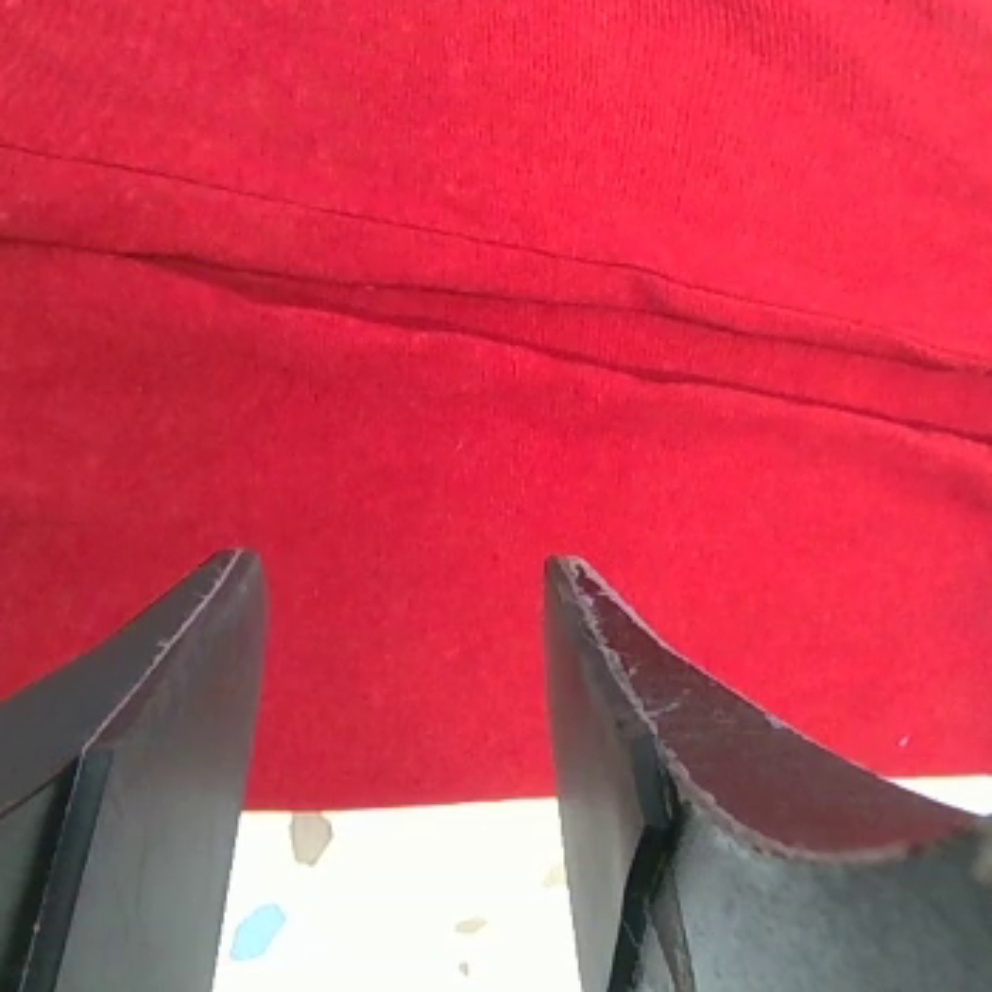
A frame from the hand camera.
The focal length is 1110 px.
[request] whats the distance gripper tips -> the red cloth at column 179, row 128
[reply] 11.9 cm
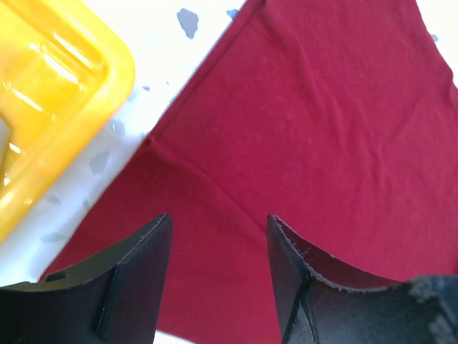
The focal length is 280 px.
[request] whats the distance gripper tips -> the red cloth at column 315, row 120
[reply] 14.4 cm
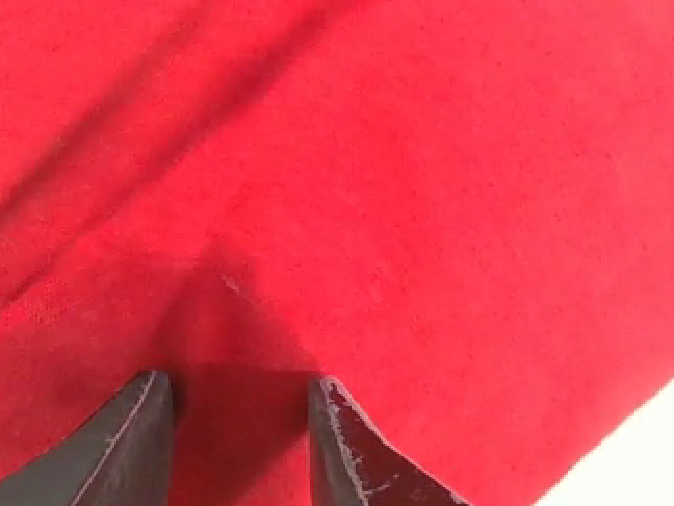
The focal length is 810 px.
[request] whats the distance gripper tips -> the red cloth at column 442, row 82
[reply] 7.2 cm
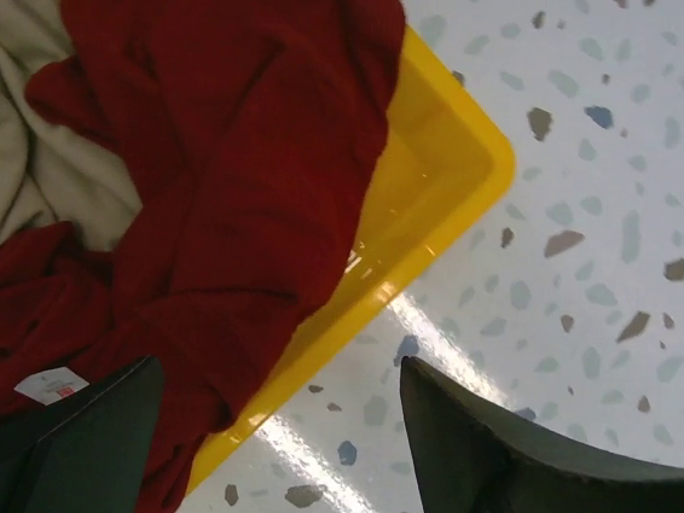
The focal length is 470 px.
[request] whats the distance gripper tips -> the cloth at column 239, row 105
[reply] 11.1 cm
